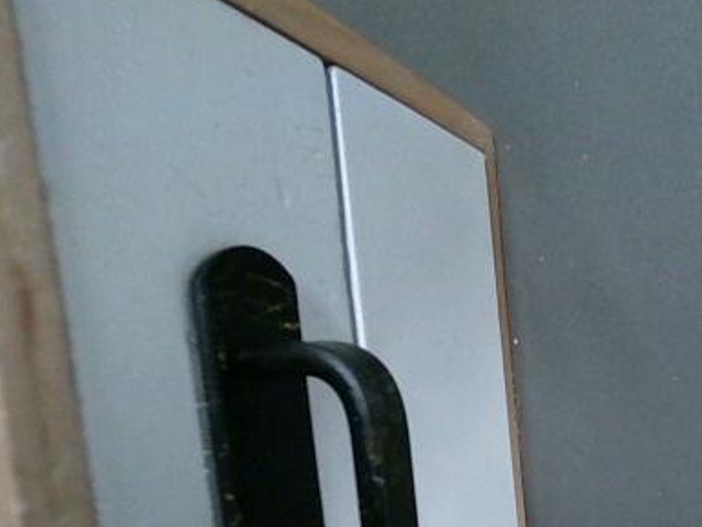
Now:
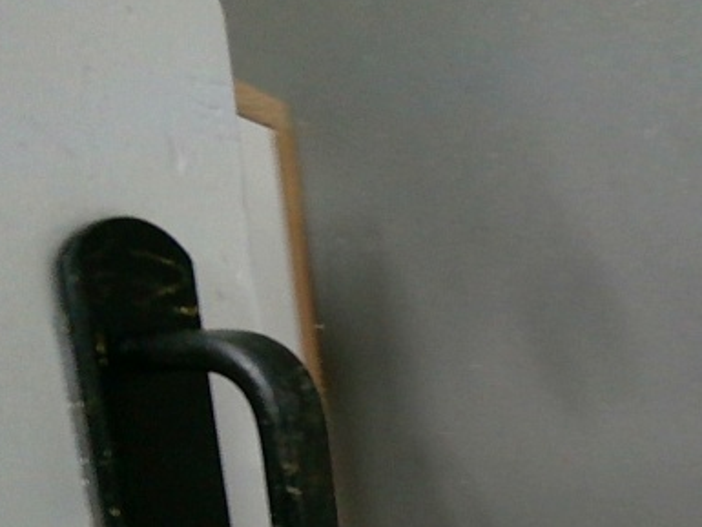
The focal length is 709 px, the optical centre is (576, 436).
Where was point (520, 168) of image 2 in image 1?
out of view
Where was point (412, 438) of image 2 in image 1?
[608, 452]
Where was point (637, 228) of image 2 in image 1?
out of view
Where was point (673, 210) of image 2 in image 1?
out of view
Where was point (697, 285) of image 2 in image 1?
out of view
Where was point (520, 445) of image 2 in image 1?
out of view
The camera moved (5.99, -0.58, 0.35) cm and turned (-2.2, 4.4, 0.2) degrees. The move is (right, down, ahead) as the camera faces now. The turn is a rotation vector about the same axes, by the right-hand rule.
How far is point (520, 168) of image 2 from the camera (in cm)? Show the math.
Match in image 1: out of view, so can't triangulate
Estimated depth ~ 27.1 cm
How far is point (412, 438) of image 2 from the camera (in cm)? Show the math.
Match in image 1: (608, 452)
Lens distortion: small
With the camera's turn undone = (608, 452) rotated by (2.2, -4.4, -0.2) degrees = (554, 425)
Disparity in x = 554 - 412 = 142 px
Pixels from centre = 554 - 576 = -22 px
Depth = (focal length * move right - pixels from centre * move ahead) / disparity = (709 * 5.99 - (-22) * 0.35) / 142 = (4246.91 - (-7.7)) / 142 = 4254.61 / 142 = 30.0 cm
